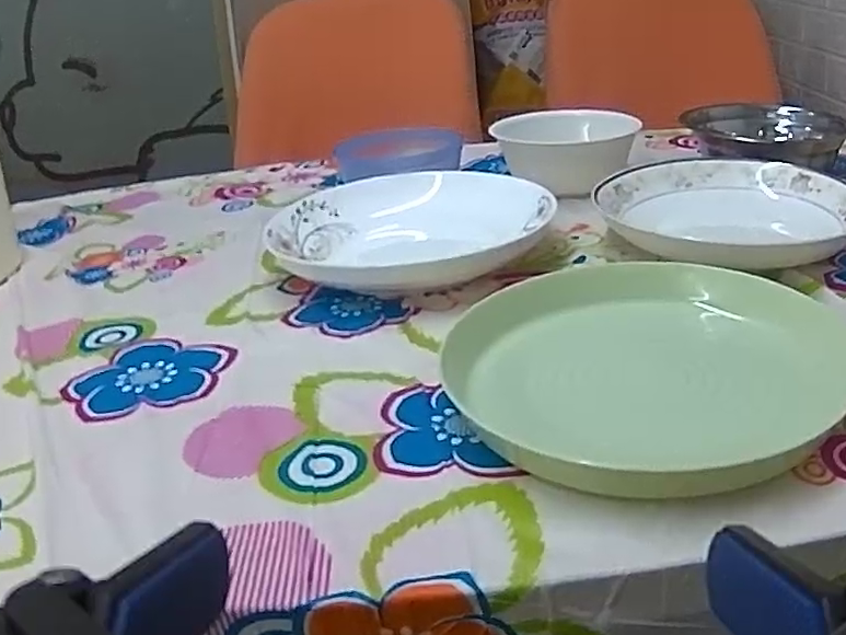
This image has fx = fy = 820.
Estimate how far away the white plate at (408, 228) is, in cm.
49.3
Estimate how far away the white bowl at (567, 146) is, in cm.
59.1
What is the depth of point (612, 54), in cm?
114.3
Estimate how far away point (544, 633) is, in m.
0.25
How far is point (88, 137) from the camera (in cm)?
162.5
